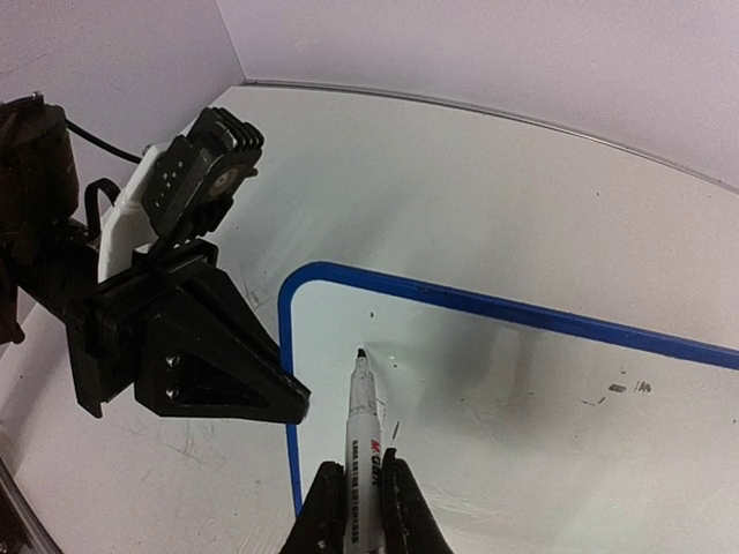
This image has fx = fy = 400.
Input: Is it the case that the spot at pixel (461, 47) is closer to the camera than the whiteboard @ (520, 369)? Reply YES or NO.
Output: NO
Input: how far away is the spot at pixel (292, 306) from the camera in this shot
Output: approximately 15.3 cm
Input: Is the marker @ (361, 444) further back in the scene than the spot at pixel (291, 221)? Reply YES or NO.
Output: NO
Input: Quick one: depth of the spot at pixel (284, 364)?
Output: approximately 16.6 cm
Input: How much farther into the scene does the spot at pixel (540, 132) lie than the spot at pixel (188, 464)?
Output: approximately 15.5 cm
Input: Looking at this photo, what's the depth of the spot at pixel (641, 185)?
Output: approximately 38.1 cm
